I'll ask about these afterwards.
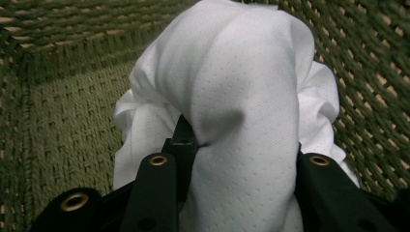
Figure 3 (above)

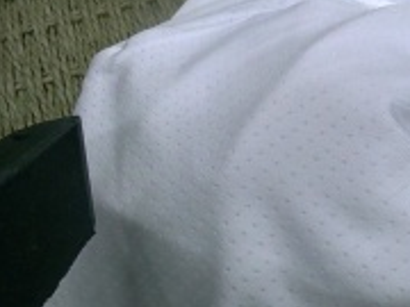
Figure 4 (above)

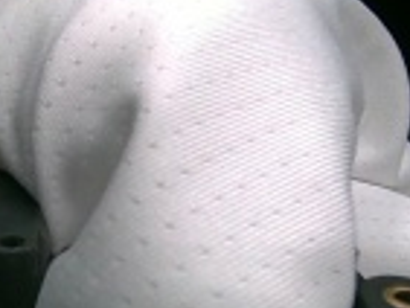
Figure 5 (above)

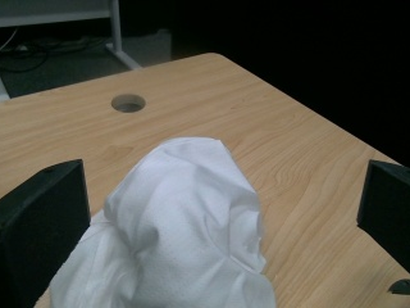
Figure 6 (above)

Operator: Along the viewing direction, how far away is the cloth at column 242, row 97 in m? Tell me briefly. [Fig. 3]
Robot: 0.072 metres, roughly.
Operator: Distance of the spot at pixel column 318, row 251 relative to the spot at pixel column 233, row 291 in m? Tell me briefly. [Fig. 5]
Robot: About 0.011 metres, straight-line.
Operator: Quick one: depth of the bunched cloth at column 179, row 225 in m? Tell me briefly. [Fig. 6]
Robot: Approximately 0.163 metres.
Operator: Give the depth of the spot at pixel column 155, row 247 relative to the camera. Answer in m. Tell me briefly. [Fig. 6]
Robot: 0.159 metres from the camera.
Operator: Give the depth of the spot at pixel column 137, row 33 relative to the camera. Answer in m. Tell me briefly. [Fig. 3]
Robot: Its depth is about 0.234 metres.
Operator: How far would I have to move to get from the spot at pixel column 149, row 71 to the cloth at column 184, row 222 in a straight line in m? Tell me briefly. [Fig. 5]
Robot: Close to 0.018 metres.
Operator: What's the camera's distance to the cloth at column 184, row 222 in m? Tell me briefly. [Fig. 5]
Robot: Roughly 0.070 metres from the viewpoint.
